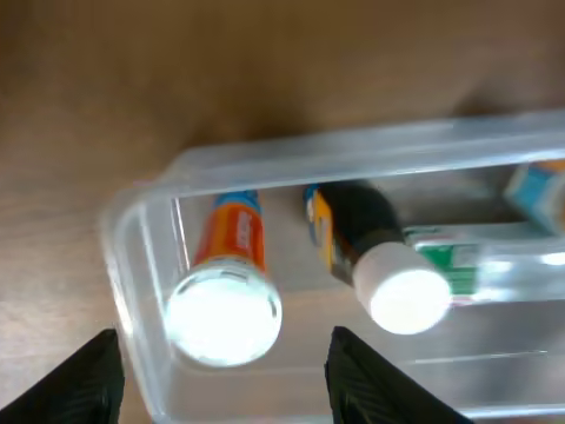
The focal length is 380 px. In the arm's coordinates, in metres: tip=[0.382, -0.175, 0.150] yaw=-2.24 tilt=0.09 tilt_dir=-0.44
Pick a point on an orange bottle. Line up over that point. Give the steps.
Orange bottle: at (221, 309)
Going straight down, the gripper lands at: (226, 306)
Error right in the image ≈ -0.002 m
Error up in the image ≈ -0.001 m
Image right, in the arm's axes = (cos(yaw), sin(yaw)) = (cos(-2.24), sin(-2.24)) = (-0.620, -0.784)
Image up, in the arm's axes = (-sin(yaw), cos(yaw)) = (0.784, -0.620)
Move = error right × image right + error up × image up = -0.002 × (-0.620, -0.784) + (-0.001) × (0.784, -0.620) = (0.000, 0.002) m
Goal = tip + move = (0.382, -0.175) + (0.000, 0.002) = (0.382, -0.173) m
Distance to move = √(0.000² + 0.002²) = 0.002 m
Already lined up (within 0.02 m)? 0.002 < 0.02, so yes
